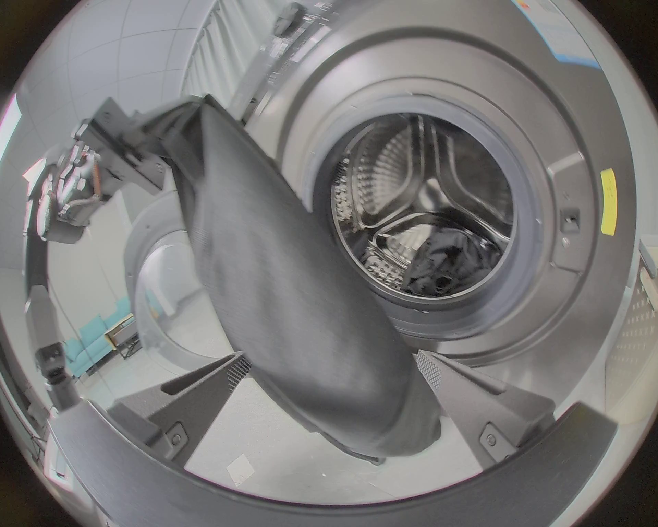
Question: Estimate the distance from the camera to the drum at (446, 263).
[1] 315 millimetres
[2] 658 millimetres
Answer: 1

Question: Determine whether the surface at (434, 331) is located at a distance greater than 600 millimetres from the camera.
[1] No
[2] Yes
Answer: 1

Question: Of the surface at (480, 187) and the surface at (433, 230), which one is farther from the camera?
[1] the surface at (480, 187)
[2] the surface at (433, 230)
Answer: 2

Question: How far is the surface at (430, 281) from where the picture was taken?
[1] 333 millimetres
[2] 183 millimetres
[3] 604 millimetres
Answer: 1

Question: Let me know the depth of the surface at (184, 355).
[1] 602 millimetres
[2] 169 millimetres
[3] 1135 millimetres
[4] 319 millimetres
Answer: 4

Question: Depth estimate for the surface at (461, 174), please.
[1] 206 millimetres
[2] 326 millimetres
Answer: 2

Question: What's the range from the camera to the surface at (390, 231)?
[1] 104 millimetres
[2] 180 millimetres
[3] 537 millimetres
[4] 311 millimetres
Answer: 3

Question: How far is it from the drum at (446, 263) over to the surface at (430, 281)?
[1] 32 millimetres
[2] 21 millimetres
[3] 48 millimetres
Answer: 3

